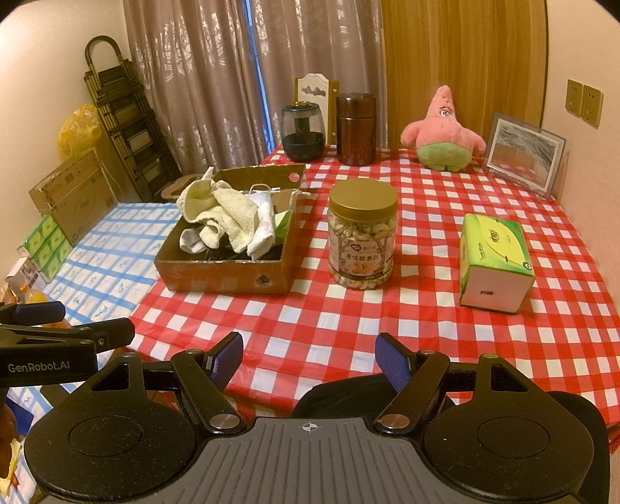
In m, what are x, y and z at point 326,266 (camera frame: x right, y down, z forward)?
(0.028, -0.003, 0.470)

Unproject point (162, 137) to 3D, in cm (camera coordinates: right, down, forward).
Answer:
(-121.1, -108.5, 200.1)

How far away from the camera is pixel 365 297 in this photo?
41.4 cm

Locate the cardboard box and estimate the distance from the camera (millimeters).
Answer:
(224, 275), 413 millimeters

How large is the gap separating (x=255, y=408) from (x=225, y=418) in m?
0.31

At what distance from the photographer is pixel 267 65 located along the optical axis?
4.718ft

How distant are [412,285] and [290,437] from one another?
39.4cm

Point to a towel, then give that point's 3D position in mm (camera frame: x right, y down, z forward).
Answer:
(221,213), at (-157, -98, 495)

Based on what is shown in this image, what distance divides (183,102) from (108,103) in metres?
0.59

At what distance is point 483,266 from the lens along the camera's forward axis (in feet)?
1.03

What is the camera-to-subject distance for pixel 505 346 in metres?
0.31

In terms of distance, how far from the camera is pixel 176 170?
2.19m

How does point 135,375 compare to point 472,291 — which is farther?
point 472,291

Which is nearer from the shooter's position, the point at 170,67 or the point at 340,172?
the point at 340,172

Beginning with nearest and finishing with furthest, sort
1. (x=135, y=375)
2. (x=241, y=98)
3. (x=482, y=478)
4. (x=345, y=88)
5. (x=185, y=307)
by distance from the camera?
(x=482, y=478) → (x=135, y=375) → (x=185, y=307) → (x=345, y=88) → (x=241, y=98)

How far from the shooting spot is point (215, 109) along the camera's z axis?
172.6cm

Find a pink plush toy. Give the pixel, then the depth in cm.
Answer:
(443, 132), 61.5 cm

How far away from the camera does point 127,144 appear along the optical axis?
5.657 ft

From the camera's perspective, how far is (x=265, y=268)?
0.40 m

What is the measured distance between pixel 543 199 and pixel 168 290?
2.891 feet
